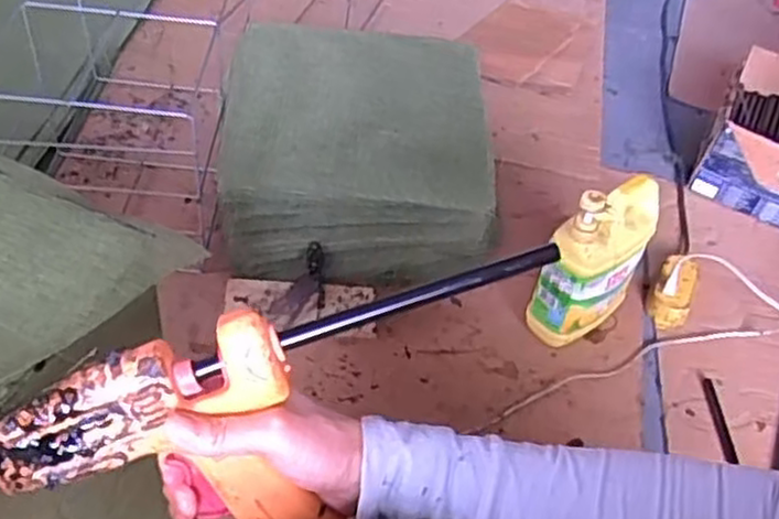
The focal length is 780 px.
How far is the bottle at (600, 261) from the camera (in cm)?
97.7
